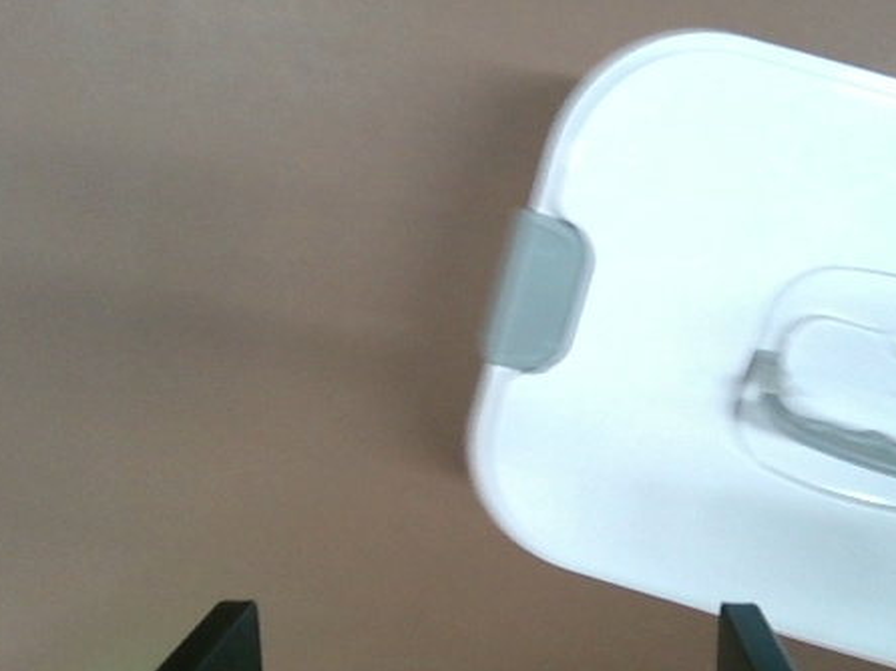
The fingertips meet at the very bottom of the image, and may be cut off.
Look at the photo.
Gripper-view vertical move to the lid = up
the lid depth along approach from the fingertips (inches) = 6.9
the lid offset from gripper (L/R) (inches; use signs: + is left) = -5.4
